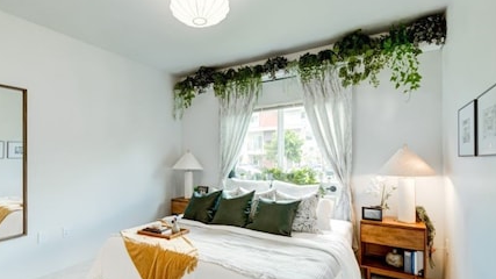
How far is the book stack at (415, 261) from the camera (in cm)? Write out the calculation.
Edge pixels: (413, 250), (414, 275)
True span ≈ 23.6 cm
Span in pixels = √((414 - 413)² + (275 - 250)²) = 25 px
Focal length ≈ 280 px
Distance = focal length · true span / span in pixels = 280 · 23.6 / 25 = 264.3 cm
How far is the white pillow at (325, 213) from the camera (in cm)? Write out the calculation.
Edge pixels: (326, 198), (321, 232)
True span ≈ 35.0 cm
Span in pixels = √((326 - 321)² + (232 - 198)²) = 34 px
Distance = focal length · true span / span in pixels = 280 · 35.0 / 34 = 288.2 cm
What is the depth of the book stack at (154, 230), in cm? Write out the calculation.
Edge pixels: (141, 229), (172, 232)
True span ≈ 28.7 cm
Span in pixels = √((172 - 141)² + (232 - 229)²) = 31 px
Distance = focal length · true span / span in pixels = 280 · 28.7 / 31 = 259.2 cm
